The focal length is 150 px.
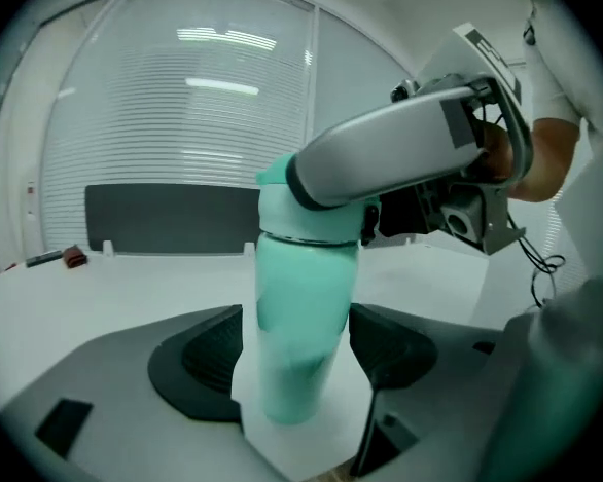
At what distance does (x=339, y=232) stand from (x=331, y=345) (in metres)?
0.074

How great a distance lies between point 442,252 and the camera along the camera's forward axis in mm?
879

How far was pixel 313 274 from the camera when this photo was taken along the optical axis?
0.071 metres

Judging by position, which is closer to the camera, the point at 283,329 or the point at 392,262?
the point at 283,329

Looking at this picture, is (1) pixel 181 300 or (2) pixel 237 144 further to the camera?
(2) pixel 237 144

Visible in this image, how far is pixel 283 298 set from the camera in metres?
0.078

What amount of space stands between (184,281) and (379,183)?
0.465 meters

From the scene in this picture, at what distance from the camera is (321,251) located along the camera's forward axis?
70 mm

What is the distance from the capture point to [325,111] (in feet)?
2.015

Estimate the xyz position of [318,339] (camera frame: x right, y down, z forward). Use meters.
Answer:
(0.010, 0.059, 0.084)

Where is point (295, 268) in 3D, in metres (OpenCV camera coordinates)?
(-0.003, 0.013, 0.071)

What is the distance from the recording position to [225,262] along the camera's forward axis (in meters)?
0.503

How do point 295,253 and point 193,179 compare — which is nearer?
point 295,253

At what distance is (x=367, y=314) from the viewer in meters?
0.058

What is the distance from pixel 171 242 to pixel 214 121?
47.4cm

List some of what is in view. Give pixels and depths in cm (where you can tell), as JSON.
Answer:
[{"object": "window blinds", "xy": [197, 105]}, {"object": "teal bottle", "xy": [300, 290], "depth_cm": 7.4}, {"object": "dark panel", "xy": [166, 219], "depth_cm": 43.1}]

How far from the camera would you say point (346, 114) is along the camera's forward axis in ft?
2.176

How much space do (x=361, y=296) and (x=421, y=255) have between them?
2.230ft
